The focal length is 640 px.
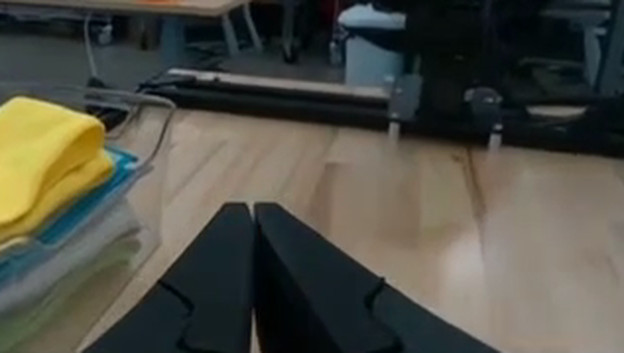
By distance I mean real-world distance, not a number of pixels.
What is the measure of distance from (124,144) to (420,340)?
648mm

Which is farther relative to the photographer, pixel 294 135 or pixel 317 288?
pixel 294 135

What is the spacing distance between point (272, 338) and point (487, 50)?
678mm

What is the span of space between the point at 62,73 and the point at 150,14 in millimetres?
1912

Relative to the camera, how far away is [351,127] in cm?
78.8

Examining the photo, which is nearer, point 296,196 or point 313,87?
point 296,196

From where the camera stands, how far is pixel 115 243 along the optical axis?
1.408 feet

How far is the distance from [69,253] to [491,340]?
0.27 m

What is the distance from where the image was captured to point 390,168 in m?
0.68

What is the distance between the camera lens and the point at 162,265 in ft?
1.53

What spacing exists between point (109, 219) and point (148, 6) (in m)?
1.75

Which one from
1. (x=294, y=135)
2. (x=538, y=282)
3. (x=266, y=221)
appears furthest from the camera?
(x=294, y=135)

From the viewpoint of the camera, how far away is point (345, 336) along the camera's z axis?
6.6 cm

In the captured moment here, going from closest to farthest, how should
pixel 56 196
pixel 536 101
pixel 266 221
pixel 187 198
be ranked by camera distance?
pixel 266 221
pixel 56 196
pixel 187 198
pixel 536 101

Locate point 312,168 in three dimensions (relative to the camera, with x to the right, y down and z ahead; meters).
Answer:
(-0.003, -0.009, 0.660)

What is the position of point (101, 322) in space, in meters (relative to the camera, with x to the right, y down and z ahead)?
(-0.133, 0.093, 0.394)

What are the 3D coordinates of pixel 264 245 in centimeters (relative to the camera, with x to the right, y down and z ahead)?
(-0.7, 1.0, 9.1)

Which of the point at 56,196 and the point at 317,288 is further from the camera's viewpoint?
the point at 56,196

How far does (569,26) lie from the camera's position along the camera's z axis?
9.470ft

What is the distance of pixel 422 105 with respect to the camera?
0.77m

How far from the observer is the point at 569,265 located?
523mm

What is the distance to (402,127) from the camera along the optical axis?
2.520 ft

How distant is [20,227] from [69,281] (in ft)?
0.19
